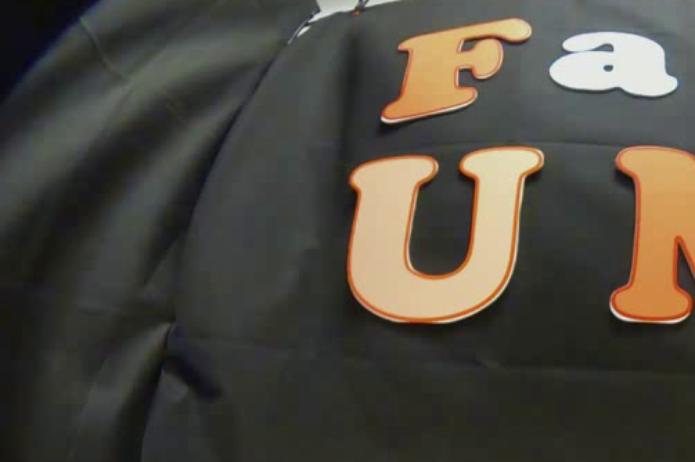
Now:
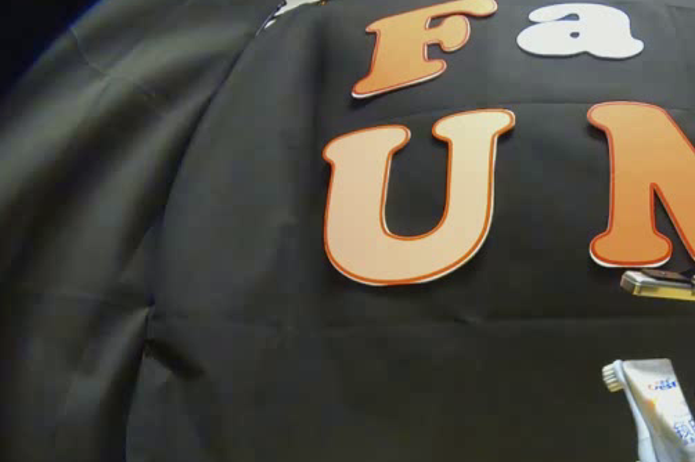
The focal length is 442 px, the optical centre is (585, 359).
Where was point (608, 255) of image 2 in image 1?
[627, 309]
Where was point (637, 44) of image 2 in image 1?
[671, 82]
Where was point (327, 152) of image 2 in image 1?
[354, 179]
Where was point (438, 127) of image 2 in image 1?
[466, 163]
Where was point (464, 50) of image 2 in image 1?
[496, 78]
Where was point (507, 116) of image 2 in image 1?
[536, 156]
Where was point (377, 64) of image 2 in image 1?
[407, 87]
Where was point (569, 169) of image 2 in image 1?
[595, 216]
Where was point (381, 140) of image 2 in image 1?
[408, 171]
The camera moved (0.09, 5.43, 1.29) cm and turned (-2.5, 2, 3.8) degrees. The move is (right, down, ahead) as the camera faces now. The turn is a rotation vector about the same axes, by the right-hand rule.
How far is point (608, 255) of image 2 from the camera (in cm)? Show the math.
Match in image 1: (627, 309)
Lens distortion: too large to triangulate
Depth by eye ≈ 64.6 cm
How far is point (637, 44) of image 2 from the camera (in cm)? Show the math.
Match in image 1: (671, 82)
Lens distortion: too large to triangulate
Depth by eye ≈ 63.8 cm
